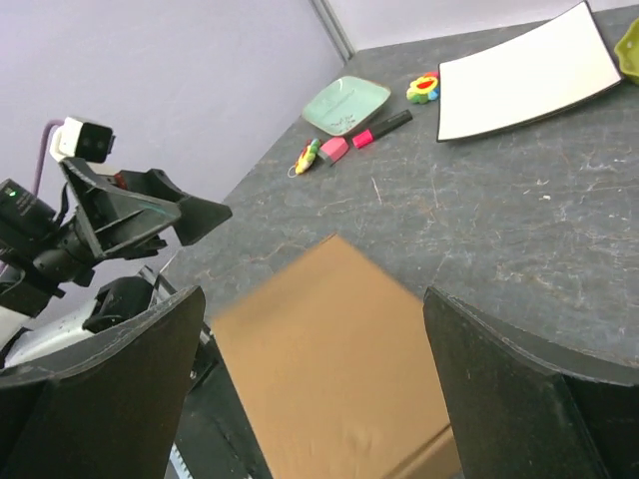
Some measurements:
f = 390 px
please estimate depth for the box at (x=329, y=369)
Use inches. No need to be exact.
13 in, roughly.
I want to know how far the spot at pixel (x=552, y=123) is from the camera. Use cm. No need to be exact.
It's about 48 cm away.
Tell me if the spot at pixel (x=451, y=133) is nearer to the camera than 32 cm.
No.
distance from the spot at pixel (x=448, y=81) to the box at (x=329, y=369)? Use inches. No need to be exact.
Roughly 20 in.
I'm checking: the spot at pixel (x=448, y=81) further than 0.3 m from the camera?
Yes.
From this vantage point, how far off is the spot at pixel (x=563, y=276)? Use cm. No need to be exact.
Close to 36 cm.
